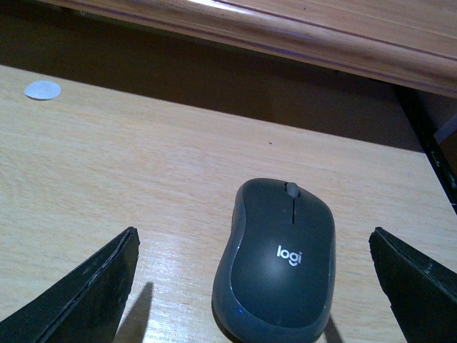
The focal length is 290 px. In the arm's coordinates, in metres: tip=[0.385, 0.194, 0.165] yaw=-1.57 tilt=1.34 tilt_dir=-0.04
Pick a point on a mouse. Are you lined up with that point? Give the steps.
Mouse: pixel (279, 264)
Spot straight below the gripper: (235, 279)
Error right in the image ≈ 0.018 m
Error up in the image ≈ 0.005 m
Image right, in the arm's axes = (cos(yaw), sin(yaw)) = (cos(-1.57), sin(-1.57)) = (0.001, -1.000)
Image up, in the arm's axes = (-sin(yaw), cos(yaw)) = (1.000, 0.001)
Move = error right × image right + error up × image up = 0.018 × (0.001, -1.000) + 0.005 × (1.000, 0.001) = (0.005, -0.018) m
Target = tip + move = (0.385, 0.194) + (0.005, -0.018) = (0.390, 0.176) m
Length of the move = √(0.005² + (-0.018)²) = 0.019 m
Lined up (within 0.02 m)? 0.019 < 0.02, so yes
